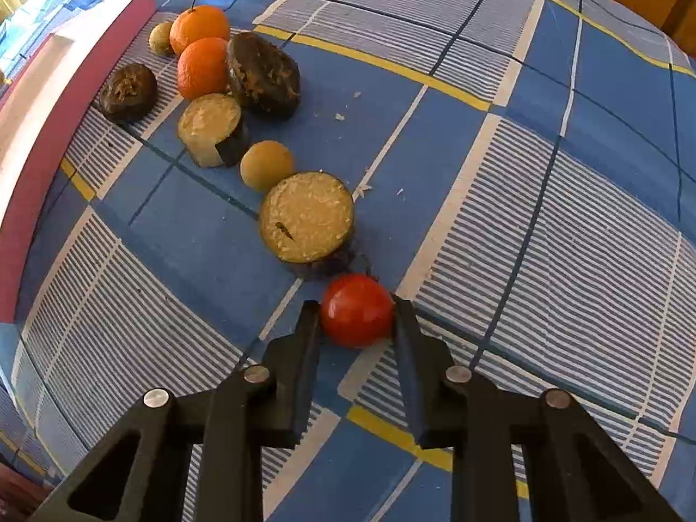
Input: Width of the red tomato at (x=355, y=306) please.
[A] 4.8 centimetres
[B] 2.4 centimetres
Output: B
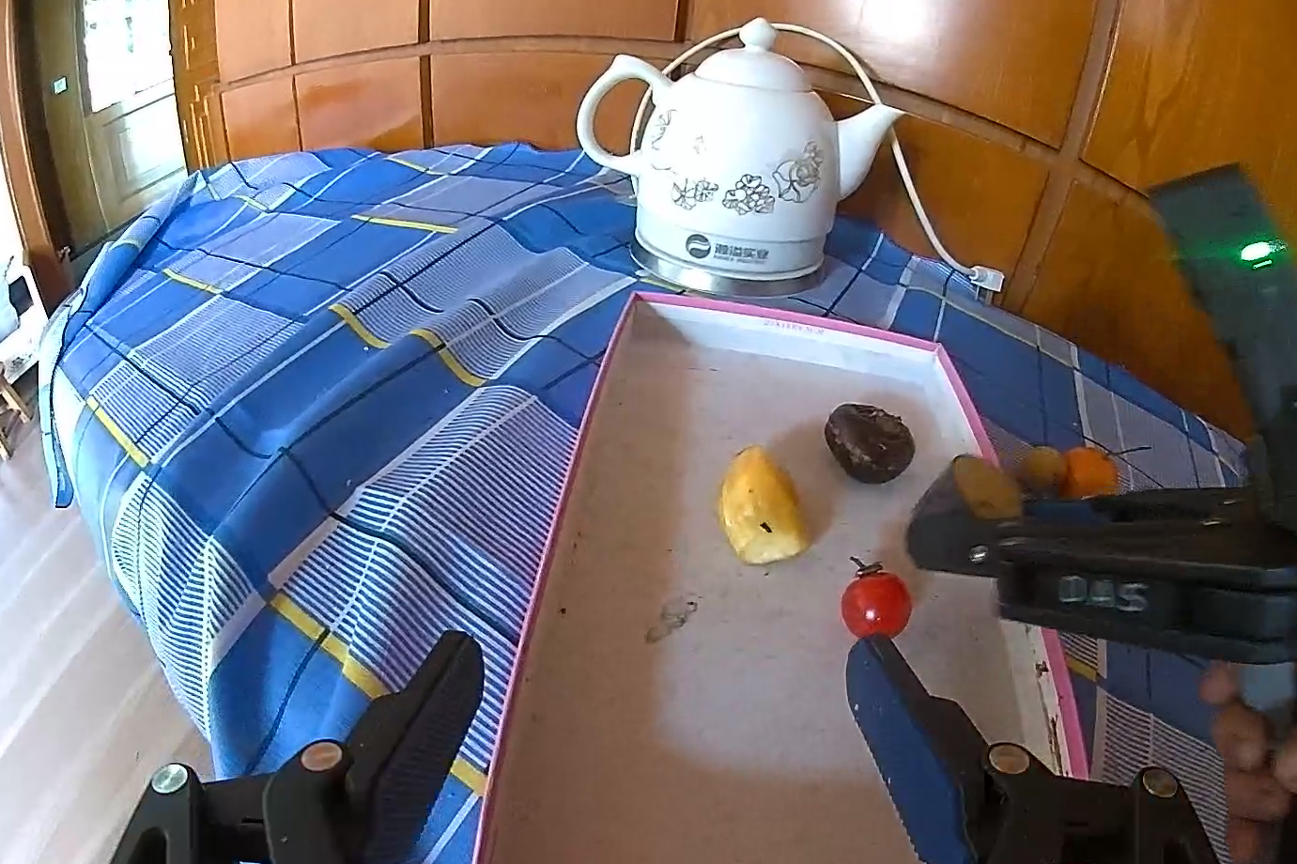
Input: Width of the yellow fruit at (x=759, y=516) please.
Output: 3.0 centimetres
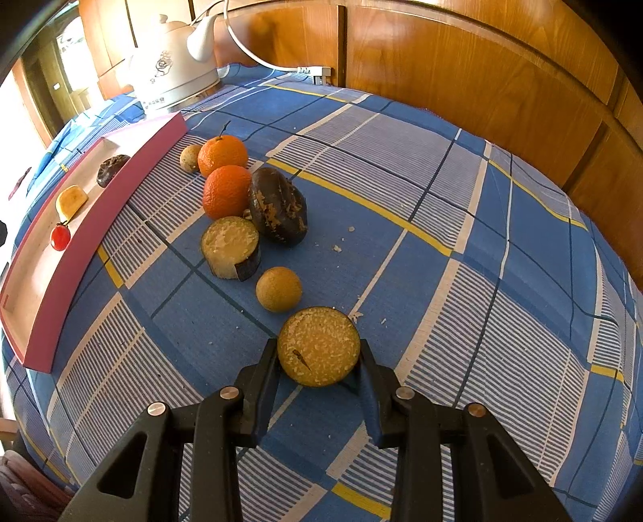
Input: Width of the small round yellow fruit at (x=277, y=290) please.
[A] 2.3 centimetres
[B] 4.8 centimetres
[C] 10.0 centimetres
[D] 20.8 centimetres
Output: A
